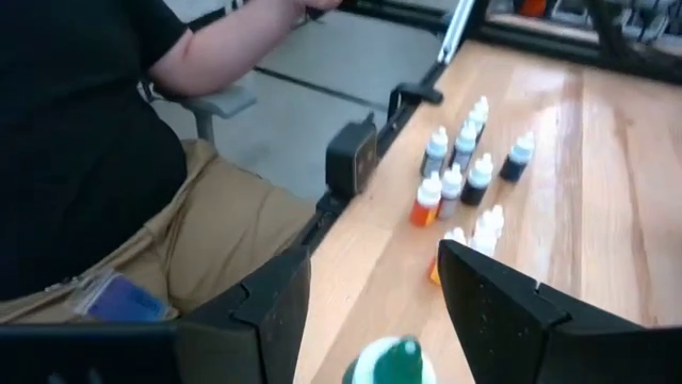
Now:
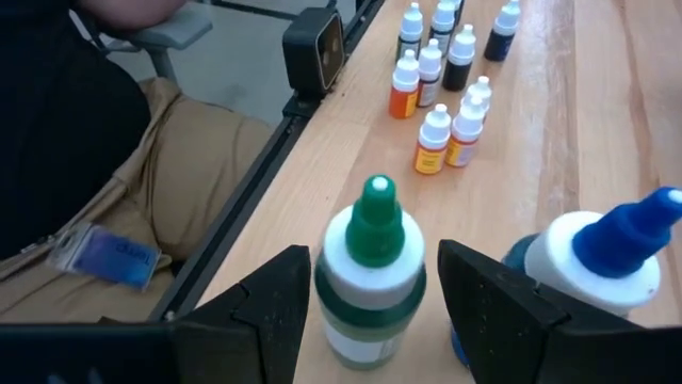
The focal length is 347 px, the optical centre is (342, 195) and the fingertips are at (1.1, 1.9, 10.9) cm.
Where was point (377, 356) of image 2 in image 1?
out of view
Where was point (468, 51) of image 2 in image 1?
[486, 177]
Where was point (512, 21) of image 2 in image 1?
[526, 153]
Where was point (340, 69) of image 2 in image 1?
[371, 173]
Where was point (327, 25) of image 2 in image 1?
[366, 141]
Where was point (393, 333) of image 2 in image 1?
out of view
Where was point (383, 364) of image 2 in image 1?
out of view
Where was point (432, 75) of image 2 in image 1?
[452, 194]
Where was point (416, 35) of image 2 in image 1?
[440, 155]
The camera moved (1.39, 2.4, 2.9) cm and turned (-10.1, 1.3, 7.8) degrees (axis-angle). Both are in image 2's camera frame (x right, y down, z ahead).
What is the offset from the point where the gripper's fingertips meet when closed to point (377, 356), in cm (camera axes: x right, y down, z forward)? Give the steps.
Match in image 1: out of view, so can't triangulate
Depth by eye ~ 12.9 cm
Right of the camera = (x - centre x) * depth / focal length = (377 - 342) * 12.9 / 347 = 1.3 cm
Down from the camera = (y - centre y) * depth / focal length = (356 - 195) * 12.9 / 347 = 6.0 cm
Offset = (right, down, depth) - fingertips = (1.3, 6.0, 12.9) - (1.1, 1.9, 10.9) = (0.2, 4.1, 2.0) cm
Between the fingers? no
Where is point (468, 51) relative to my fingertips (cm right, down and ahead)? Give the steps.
Match in image 1: (486, 177)
Lens distortion: small
With the camera's turn undone = (486, 177) rotated by (10.1, -1.3, -7.8) degrees = (473, 96)
Parallax in y = 96 - 51 = 45 px
Pixels from centre = 96 - 195 = -99 px
Depth = (focal length * move down - pixels from centre * move ahead) / parallax = (347 * 2.4 - (-99) * 2.9) / 45 = (832.8 - (-287.1)) / 45 = 1119.9 / 45 = 24.9 cm
Right of the camera = (x - centre x) * depth / focal length = (468 - 342) * 24.9 / 347 = 9.0 cm
Down from the camera = (y - centre y) * depth / focal length = (51 - 195) * 24.9 / 347 = -10.3 cm
Offset = (right, down, depth) - fingertips = (9.0, -10.3, 24.9) - (1.1, 1.9, 10.9) = (7.9, -12.2, 14.0) cm
Between the fingers? no
